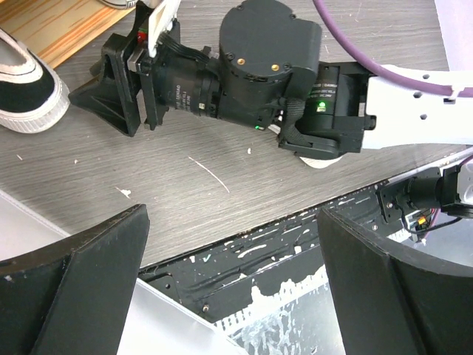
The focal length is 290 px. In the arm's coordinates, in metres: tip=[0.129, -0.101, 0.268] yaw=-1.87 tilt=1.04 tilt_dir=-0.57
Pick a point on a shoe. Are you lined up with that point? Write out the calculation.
Shoe: pixel (33, 92)
Where the gripper would land if lowered vertically: (152, 208)
Gap right in the image ≈ -0.126 m
Gap up in the image ≈ 0.107 m
Image right, in the arm's axes = (cos(yaw), sin(yaw)) = (cos(-1.87), sin(-1.87)) = (-0.295, -0.956)
Image up, in the arm's axes = (-sin(yaw), cos(yaw)) = (0.956, -0.295)
Move = gap right × image right + gap up × image up = -0.126 × (-0.295, -0.956) + 0.107 × (0.956, -0.295) = (0.139, 0.089) m
Goal = tip + move = (0.129, -0.101) + (0.139, 0.089) = (0.268, -0.012) m
Distance to move = √(0.139² + 0.089²) = 0.165 m
Lined up (within 0.02 m)? 0.165 ≥ 0.02, so no
